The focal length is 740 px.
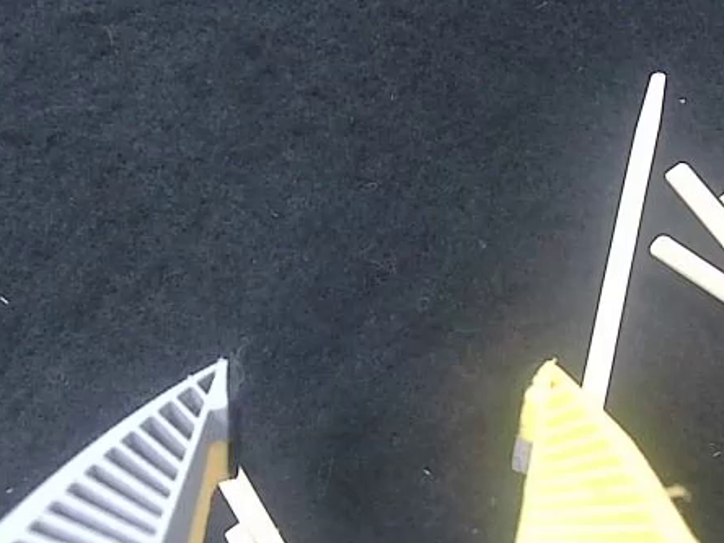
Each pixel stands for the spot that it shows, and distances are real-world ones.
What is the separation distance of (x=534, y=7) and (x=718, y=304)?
9.8cm

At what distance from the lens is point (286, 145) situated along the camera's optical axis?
19.0 cm

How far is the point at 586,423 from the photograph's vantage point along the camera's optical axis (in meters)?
0.110

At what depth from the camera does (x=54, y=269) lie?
0.551 ft

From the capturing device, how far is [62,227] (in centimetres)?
17.2

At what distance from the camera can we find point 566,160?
0.204m

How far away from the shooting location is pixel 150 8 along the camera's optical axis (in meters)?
0.198

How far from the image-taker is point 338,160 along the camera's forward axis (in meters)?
0.191

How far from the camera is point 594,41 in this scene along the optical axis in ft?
0.723

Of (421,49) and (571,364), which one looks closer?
(571,364)

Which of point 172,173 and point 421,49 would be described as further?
point 421,49

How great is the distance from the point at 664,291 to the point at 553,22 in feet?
0.278

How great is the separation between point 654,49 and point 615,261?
0.071 meters

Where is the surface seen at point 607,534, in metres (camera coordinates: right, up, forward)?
(0.028, -0.030, 0.088)

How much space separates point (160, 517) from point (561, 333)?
118mm

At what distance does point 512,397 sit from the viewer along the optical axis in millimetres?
177

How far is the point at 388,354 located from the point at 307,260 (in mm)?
30

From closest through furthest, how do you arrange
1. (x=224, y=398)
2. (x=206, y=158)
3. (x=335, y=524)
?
(x=224, y=398) < (x=335, y=524) < (x=206, y=158)

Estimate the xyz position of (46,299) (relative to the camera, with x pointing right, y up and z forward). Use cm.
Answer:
(-7.2, -0.6, 16.5)

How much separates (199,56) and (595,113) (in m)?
0.110

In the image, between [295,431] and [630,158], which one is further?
[630,158]

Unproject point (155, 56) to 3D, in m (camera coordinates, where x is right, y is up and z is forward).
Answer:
(-0.054, 0.057, 0.193)

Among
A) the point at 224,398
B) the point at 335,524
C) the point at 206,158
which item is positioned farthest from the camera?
the point at 206,158
